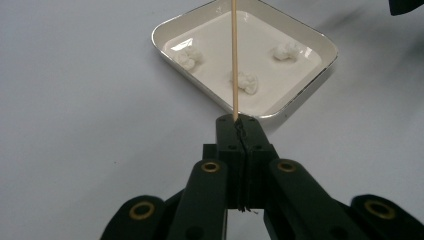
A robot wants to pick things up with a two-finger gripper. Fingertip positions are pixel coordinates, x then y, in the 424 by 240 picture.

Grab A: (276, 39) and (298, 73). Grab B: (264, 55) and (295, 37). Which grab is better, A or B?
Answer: A

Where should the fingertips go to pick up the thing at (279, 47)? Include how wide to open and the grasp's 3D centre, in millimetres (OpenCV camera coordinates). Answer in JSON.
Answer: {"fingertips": [[270, 41], [294, 72]], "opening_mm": 52, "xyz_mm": [75, -67, 228]}

